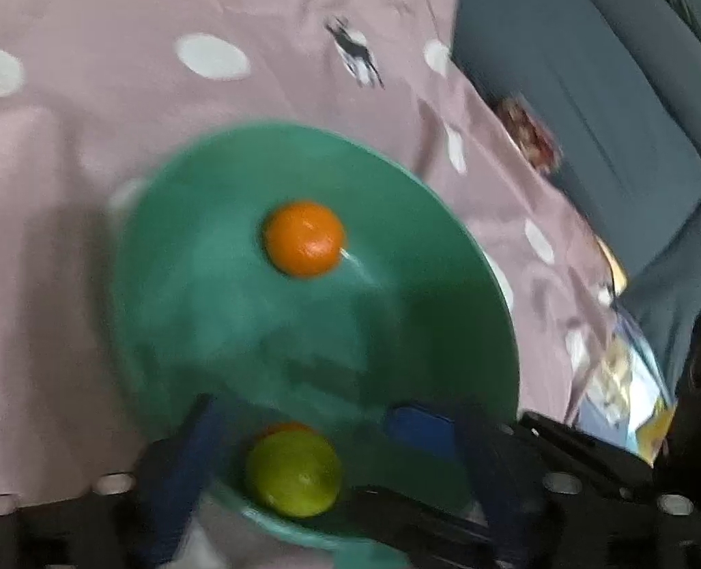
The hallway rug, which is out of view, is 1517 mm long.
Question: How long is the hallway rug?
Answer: The hallway rug is 1517 mm long.

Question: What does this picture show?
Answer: It shows a robot gripper reaching over a round container that holds a few pieces of what looks like fruit, set on a patterned cloth.

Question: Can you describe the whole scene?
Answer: A green bowl holding an orange fruit, a yellow-green one and another mostly hidden one sits on a pinkish cloth with white spots. Dark gripper fingers with blue parts reach in from the bottom of the view. At the upper right is a grey padded surface that looks like a sofa, with some colourful packages near the edge of the cloth.

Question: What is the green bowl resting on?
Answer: The green bowl is on a pink cloth with white spots.

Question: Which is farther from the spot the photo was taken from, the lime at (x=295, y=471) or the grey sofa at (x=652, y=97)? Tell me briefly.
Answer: Probably the grey sofa.

